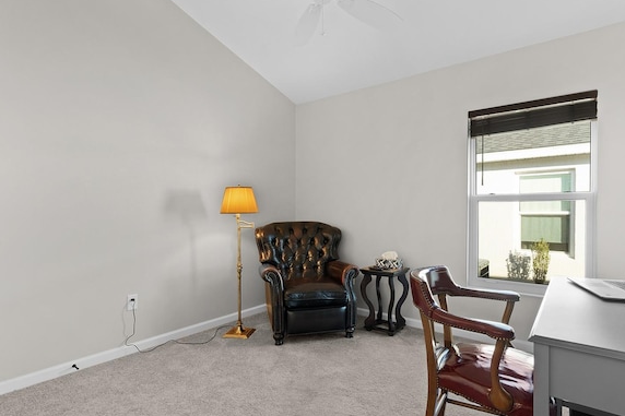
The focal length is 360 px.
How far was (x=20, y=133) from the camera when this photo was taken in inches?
97.0

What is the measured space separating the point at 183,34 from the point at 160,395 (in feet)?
9.98

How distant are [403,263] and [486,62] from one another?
201cm

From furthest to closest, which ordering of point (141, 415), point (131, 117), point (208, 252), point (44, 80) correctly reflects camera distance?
point (208, 252)
point (131, 117)
point (44, 80)
point (141, 415)

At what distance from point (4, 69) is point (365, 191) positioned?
3087mm

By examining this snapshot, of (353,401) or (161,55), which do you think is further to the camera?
(161,55)

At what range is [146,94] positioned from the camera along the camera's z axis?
316cm

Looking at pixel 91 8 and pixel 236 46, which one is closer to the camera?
pixel 91 8

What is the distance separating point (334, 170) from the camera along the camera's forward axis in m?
4.18

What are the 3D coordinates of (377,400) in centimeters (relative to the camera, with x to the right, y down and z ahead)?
(40, 118, 215)

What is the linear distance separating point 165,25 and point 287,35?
1092 millimetres

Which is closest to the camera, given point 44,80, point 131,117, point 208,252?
point 44,80

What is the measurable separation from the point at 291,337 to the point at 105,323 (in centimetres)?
153

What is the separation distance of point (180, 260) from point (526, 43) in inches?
139

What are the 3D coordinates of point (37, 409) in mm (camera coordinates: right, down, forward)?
(-1635, 1207, 2144)

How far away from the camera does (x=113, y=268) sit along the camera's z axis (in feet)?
9.57

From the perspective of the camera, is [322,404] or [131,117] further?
[131,117]

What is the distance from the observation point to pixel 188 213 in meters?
3.44

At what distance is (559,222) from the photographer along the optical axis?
2796 millimetres

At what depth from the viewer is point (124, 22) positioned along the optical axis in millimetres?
2996

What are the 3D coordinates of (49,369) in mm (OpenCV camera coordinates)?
(-1859, 1149, 2553)

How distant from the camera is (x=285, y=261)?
3740 millimetres

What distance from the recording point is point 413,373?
248cm
